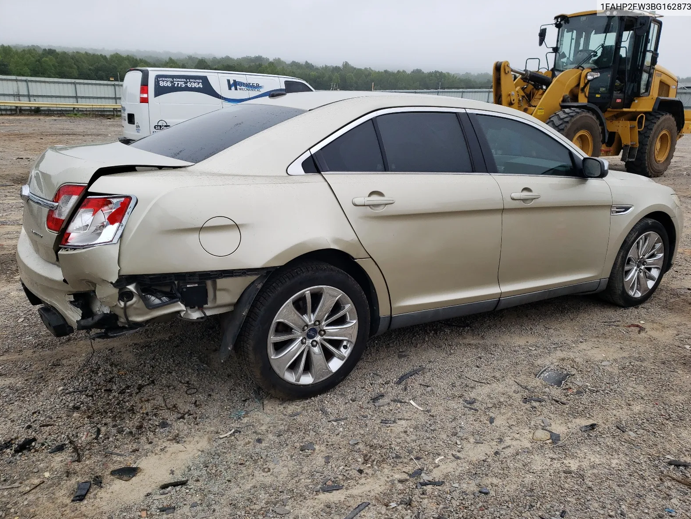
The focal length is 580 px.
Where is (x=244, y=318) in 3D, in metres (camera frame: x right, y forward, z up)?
(-0.51, 2.91, -0.30)

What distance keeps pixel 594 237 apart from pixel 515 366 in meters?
1.26

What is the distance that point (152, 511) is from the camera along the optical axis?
2.38 metres

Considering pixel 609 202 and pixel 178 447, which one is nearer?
pixel 178 447

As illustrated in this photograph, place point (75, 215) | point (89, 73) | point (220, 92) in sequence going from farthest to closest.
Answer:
point (89, 73) > point (220, 92) > point (75, 215)

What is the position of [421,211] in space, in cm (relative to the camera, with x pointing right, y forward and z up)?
(44, 339, 28)

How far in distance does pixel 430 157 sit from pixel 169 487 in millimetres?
2314

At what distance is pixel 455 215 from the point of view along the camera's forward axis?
11.6ft

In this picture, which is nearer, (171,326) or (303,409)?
(303,409)

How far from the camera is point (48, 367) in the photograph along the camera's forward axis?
3505mm

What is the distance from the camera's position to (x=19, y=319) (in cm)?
421

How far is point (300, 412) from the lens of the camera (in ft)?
10.3

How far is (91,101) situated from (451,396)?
33.5 metres

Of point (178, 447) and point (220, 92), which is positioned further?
point (220, 92)

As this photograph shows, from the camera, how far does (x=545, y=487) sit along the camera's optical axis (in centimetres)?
260

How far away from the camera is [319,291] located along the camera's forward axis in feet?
10.2

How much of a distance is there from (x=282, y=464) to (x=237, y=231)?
1116mm

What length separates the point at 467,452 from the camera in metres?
2.83

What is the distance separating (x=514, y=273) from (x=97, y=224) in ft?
8.63

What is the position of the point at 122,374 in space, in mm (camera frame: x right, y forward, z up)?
(-1326, 3466, -682)

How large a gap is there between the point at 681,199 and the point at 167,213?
33.1 ft

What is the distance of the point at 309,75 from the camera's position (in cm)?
3082

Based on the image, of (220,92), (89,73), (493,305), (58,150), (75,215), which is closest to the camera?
(75,215)
